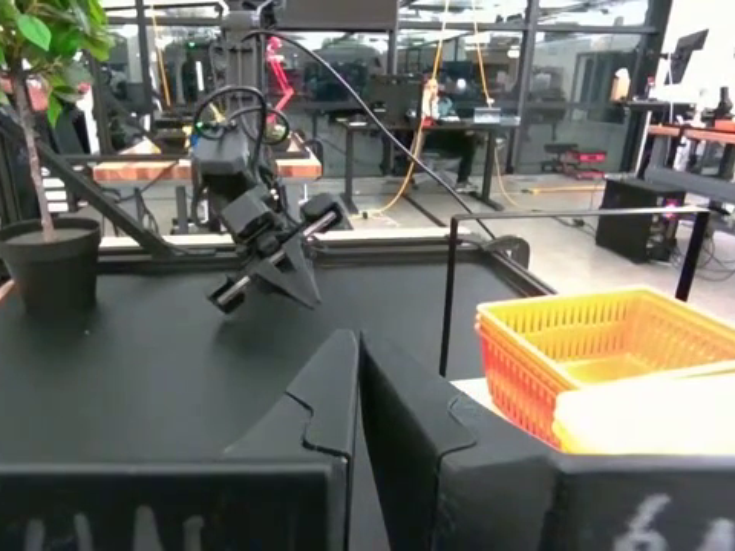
So how far is the surface at (212, 395) from the surface at (63, 51)?

15.5 inches

depth check: the surface at (63, 51) beyond the surface at (121, 427)? Write 1 for yes and 0 for no.

1

dist the surface at (147, 35) to the surface at (205, 395)?

120.2 inches

